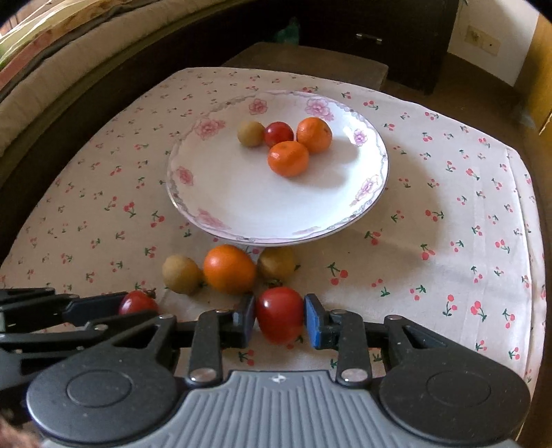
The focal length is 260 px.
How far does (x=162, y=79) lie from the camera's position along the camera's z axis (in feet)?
1.258

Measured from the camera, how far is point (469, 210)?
0.197 m

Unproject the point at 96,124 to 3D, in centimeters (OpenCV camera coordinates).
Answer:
(-28.8, -18.0, 30.0)

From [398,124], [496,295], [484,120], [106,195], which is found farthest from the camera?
[484,120]

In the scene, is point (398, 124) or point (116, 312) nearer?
point (116, 312)

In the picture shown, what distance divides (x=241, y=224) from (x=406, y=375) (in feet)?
0.526

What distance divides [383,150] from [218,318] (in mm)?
180

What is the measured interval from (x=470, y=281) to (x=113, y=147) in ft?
1.352

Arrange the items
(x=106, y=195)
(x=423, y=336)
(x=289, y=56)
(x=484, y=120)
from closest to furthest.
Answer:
1. (x=423, y=336)
2. (x=106, y=195)
3. (x=289, y=56)
4. (x=484, y=120)

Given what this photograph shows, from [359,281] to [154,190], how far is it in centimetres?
20.2

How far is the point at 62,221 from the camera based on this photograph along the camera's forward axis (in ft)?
0.708

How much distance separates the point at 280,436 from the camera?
0.126 feet

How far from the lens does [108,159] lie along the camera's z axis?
255mm

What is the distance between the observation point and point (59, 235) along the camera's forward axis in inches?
8.18

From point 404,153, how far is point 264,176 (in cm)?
14.9

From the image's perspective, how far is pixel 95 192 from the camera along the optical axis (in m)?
0.233

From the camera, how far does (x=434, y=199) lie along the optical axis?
20.6 centimetres

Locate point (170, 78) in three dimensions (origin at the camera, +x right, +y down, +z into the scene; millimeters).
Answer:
(-192, -284, 358)

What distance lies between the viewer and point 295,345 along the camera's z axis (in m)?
0.160

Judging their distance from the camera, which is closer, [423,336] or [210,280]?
[423,336]

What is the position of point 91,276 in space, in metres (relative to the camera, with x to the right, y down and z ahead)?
(-0.172, 0.034, 0.187)

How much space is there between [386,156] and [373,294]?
109 millimetres

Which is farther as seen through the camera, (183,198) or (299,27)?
(299,27)
